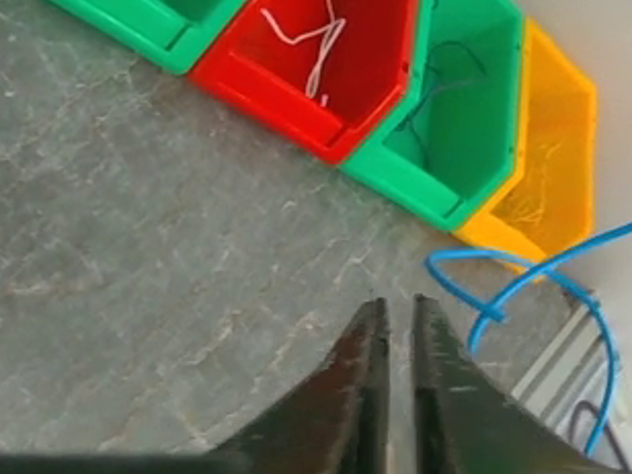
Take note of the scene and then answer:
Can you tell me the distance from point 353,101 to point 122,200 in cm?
16.1

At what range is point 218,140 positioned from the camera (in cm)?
48.8

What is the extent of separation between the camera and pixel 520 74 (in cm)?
59.2

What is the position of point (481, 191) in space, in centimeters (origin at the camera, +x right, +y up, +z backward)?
(12.0, 3.3, -57.3)

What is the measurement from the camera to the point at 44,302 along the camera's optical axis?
0.401 m

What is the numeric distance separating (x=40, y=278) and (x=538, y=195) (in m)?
0.426

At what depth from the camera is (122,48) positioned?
450mm

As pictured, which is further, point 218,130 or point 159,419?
point 218,130

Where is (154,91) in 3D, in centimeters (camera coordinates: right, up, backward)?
(-9.0, 8.2, -46.2)

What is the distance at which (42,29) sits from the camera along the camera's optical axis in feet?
1.374

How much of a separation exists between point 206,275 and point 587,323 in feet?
1.484

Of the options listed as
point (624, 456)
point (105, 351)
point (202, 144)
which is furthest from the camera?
point (202, 144)

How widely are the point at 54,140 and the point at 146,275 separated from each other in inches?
3.32

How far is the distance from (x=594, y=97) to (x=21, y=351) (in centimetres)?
51.1

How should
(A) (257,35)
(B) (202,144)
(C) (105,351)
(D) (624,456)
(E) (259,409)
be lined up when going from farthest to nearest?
(A) (257,35)
(B) (202,144)
(C) (105,351)
(E) (259,409)
(D) (624,456)

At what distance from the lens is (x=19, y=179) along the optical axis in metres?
0.401

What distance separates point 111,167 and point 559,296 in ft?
1.524

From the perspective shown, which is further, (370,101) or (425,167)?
(425,167)

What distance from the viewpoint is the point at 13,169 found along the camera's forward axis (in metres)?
0.399

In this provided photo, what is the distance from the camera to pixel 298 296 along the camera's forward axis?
1.688ft

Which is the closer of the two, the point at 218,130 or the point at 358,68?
the point at 218,130

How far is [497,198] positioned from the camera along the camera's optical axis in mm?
584

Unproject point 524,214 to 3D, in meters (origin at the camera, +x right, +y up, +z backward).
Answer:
(0.179, 0.019, -0.678)
